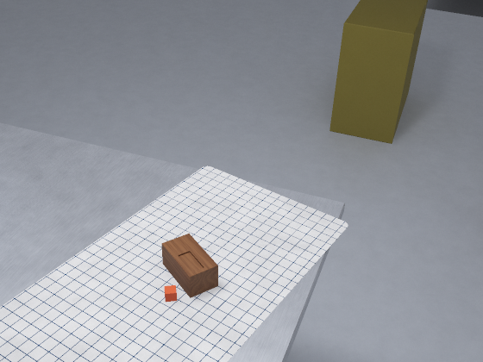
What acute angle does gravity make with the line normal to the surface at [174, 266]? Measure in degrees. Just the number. 89
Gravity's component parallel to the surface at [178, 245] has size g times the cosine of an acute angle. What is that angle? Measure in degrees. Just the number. 90
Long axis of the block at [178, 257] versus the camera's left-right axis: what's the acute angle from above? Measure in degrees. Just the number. 57
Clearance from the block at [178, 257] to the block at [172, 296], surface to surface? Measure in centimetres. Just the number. 1.6
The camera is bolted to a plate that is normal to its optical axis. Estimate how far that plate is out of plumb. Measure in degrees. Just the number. 34
